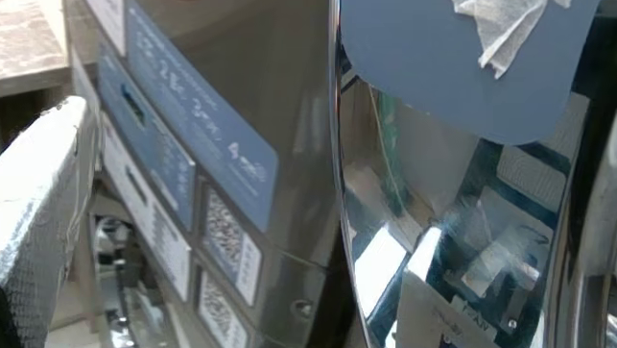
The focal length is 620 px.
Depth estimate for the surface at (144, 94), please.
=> Somewhere near 68.6 centimetres.
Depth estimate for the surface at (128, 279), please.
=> Somewhere near 114.0 centimetres.
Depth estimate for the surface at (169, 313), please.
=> Somewhere near 96.3 centimetres.
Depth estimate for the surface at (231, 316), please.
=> Somewhere near 69.5 centimetres.
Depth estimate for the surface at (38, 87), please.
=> Somewhere near 106.2 centimetres.
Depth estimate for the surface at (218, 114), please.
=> Somewhere near 54.5 centimetres.
